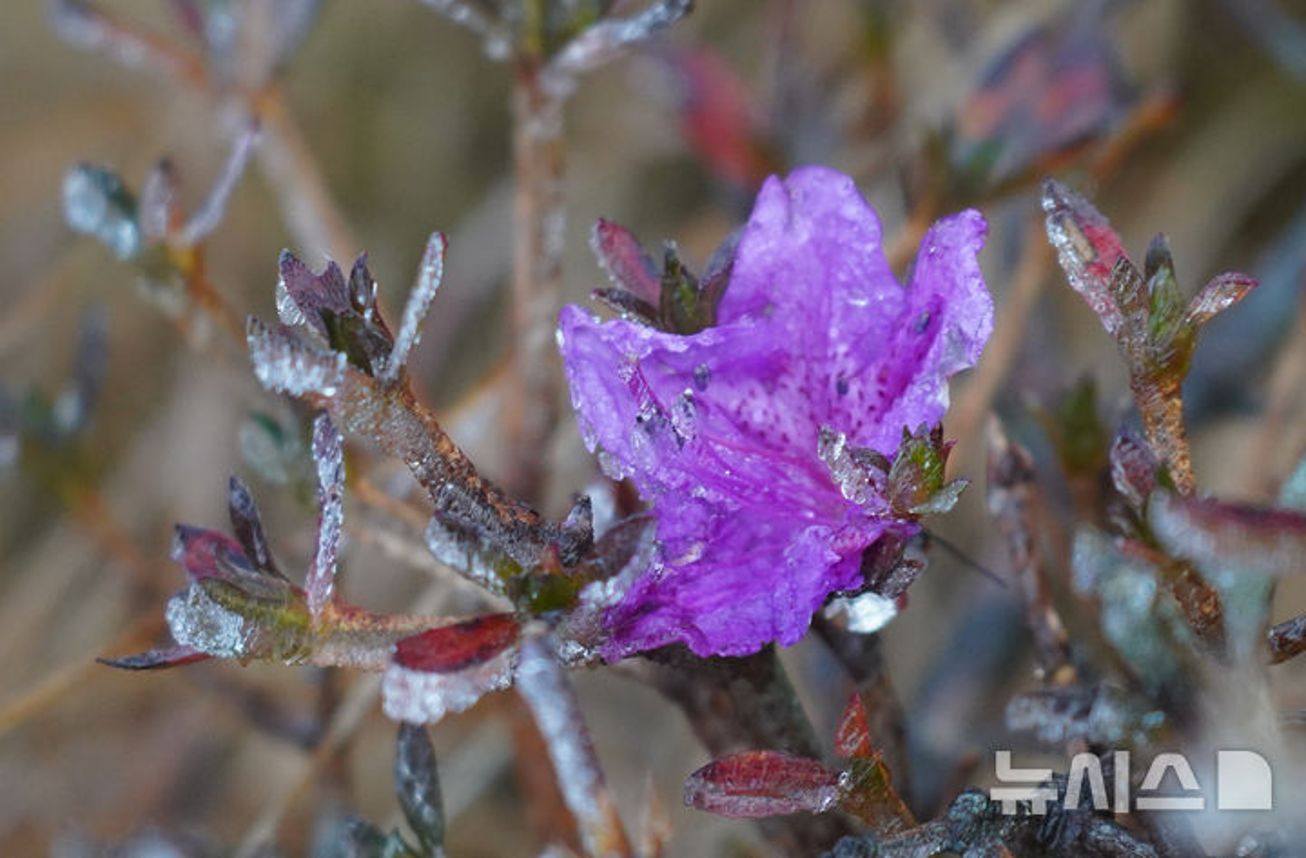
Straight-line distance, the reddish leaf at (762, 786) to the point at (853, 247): 0.047 m.
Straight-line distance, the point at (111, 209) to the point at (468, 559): 0.082 m.
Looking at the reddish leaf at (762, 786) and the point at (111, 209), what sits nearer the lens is the reddish leaf at (762, 786).
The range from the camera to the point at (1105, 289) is 0.165 m.
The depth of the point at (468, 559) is 0.156 m.
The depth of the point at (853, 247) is 0.179 m.
